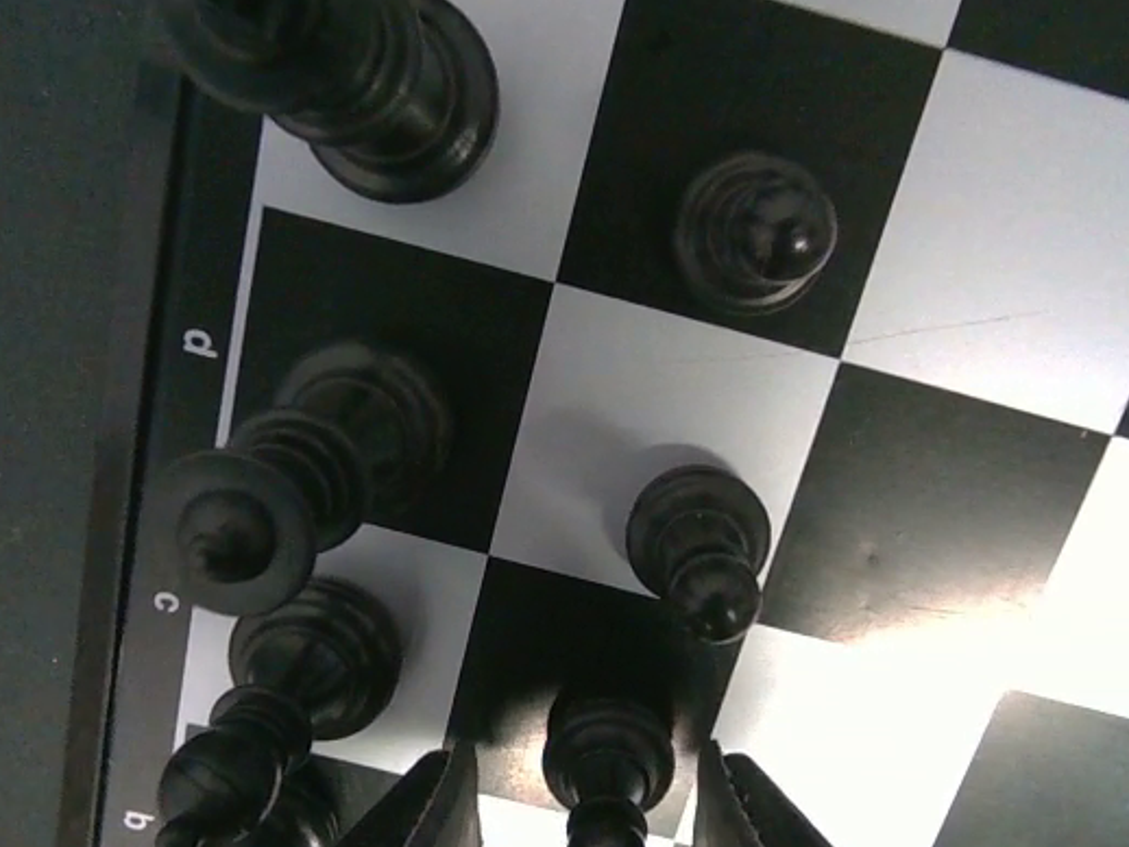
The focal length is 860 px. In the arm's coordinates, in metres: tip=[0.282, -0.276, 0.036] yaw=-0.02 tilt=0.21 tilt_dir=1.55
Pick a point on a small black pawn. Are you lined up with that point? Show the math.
Small black pawn: at (700, 528)
Where the gripper would land: (590, 797)
Gap right in the image ≈ 0.011 m
Gap up in the image ≈ 0.032 m
Image right, in the arm's axes = (cos(yaw), sin(yaw)) = (cos(-0.02), sin(-0.02)) = (1.000, -0.020)
Image up, in the arm's axes = (-sin(yaw), cos(yaw)) = (0.020, 1.000)
Move = gap right × image right + gap up × image up = 0.011 × (1.000, -0.020) + 0.032 × (0.020, 1.000) = (0.012, 0.032) m
New position = tip + move = (0.282, -0.276) + (0.012, 0.032) = (0.294, -0.244) m
Length of the move = √(0.012² + 0.032²) = 0.034 m
Lined up (within 0.02 m)? 0.034 ≥ 0.02, so no
